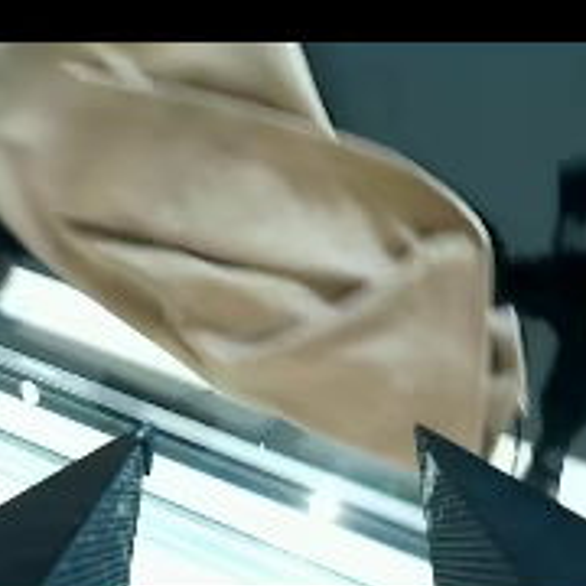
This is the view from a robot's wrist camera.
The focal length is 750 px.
> Range to the surface at <542, 73>?
about 13.6 in
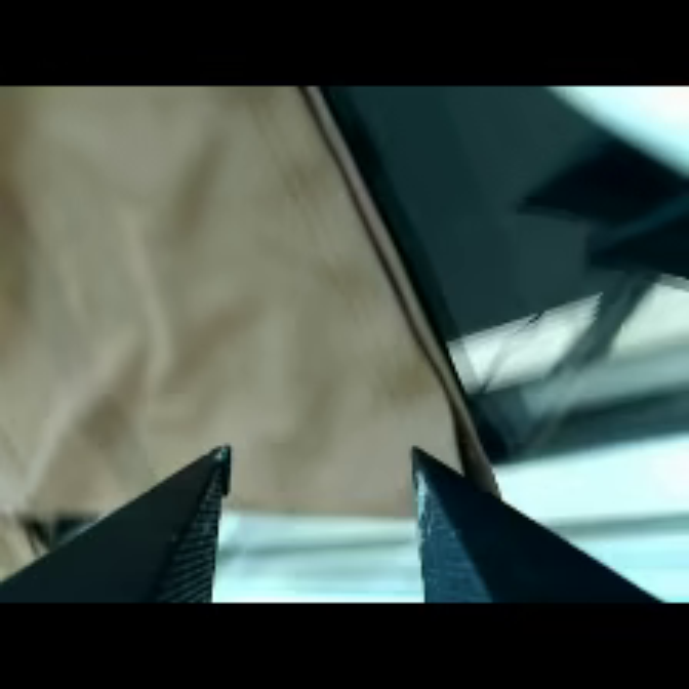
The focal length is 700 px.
> Range to the surface at <302, 247>?
about 9.1 in
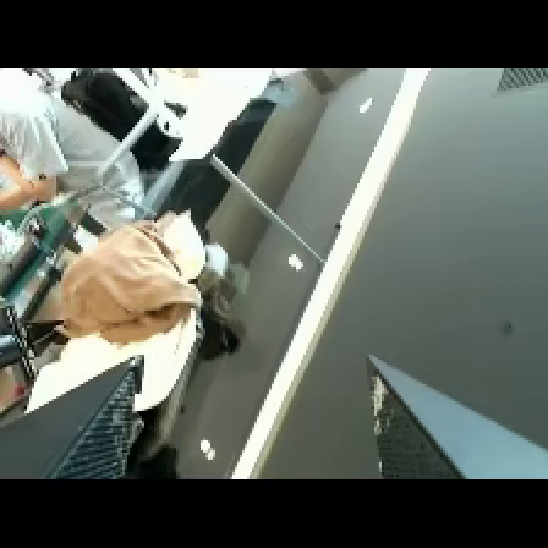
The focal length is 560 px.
> Range to the surface at <211, 150>?
about 44.9 in
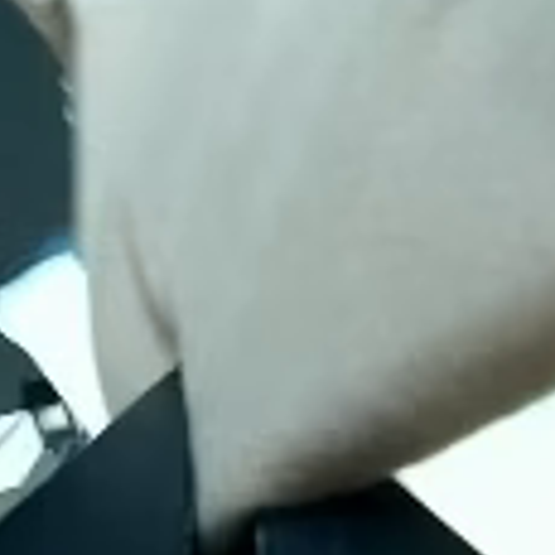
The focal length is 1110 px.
> Range to the surface at <60, 291>?
about 17.5 in
